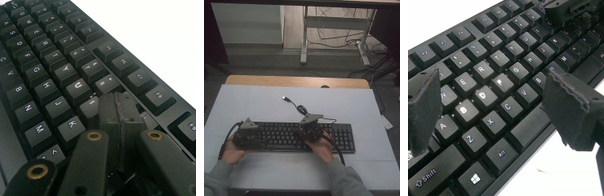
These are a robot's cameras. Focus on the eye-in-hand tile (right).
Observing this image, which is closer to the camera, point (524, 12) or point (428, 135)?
point (428, 135)

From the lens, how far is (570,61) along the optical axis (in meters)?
0.171

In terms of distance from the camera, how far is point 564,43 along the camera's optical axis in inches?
7.03

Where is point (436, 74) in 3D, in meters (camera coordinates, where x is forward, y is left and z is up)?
(0.094, 0.039, 0.013)

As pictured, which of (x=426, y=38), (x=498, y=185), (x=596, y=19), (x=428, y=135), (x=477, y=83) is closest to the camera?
(x=428, y=135)

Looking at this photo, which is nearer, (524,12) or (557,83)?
(557,83)

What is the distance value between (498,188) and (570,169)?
6.4cm

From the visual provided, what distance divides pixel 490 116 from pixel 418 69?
68 millimetres

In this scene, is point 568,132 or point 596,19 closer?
point 568,132

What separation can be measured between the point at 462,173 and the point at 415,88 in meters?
0.064

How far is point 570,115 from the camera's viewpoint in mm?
83

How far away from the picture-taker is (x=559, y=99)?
90mm

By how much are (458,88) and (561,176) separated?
10.5cm

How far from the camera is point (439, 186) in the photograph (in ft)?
0.338

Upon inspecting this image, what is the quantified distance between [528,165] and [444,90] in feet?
0.283

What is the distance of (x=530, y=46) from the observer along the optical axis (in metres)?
0.167

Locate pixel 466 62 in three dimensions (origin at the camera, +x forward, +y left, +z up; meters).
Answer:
(0.142, 0.032, 0.029)

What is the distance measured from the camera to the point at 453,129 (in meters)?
0.117

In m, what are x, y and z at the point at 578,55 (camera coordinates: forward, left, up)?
(0.177, -0.067, 0.040)

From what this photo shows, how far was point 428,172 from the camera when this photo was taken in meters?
0.103

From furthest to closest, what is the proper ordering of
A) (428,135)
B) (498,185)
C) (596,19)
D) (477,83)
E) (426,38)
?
1. (596,19)
2. (426,38)
3. (477,83)
4. (498,185)
5. (428,135)

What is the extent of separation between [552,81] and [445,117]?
7.4cm

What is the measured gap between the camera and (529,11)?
186 millimetres
